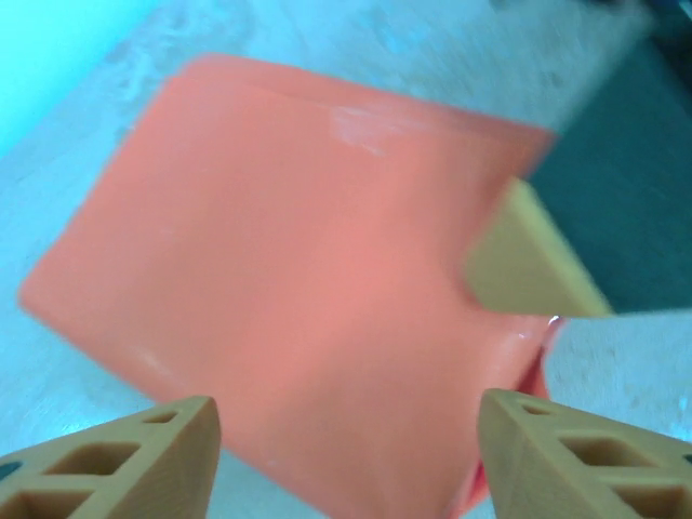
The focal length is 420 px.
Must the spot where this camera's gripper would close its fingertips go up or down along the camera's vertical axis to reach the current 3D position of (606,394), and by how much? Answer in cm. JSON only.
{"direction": "down", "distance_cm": 2.6}

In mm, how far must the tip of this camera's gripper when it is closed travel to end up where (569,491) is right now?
47

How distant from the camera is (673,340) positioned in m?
0.18

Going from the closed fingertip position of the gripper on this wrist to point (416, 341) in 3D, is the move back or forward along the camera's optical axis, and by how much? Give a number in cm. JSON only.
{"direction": "forward", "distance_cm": 4.6}

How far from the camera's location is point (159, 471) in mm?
67

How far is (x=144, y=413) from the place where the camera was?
0.08m

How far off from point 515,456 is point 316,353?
0.08 meters

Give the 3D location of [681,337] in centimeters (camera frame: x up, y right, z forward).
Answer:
(-3.5, 14.8, 18.1)

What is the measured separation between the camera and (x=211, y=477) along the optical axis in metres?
0.09

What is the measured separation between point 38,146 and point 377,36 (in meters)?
0.29

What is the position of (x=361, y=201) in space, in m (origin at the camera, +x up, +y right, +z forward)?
(0.021, 0.008, 0.163)

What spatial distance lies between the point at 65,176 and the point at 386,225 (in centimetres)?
29.3

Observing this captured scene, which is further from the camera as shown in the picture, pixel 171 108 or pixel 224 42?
pixel 224 42

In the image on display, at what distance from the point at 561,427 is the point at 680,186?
50mm

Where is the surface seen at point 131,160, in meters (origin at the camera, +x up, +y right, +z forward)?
(0.049, -0.107, 0.213)

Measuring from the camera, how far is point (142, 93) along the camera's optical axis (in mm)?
336

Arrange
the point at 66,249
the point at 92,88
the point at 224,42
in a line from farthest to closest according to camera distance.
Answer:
the point at 92,88 → the point at 224,42 → the point at 66,249

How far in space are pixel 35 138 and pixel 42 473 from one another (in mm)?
387

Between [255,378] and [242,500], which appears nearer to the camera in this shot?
[255,378]

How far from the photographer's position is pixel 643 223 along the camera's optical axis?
0.08 meters

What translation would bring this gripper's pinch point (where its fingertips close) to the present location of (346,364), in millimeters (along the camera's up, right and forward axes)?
(-2, 1, 49)

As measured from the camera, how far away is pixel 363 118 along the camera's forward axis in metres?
0.18

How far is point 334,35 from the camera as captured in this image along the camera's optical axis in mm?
300

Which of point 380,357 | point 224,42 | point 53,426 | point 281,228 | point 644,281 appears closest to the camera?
point 644,281

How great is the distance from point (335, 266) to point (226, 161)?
77 mm

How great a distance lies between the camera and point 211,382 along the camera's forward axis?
0.15 m

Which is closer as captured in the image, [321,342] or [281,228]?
[321,342]
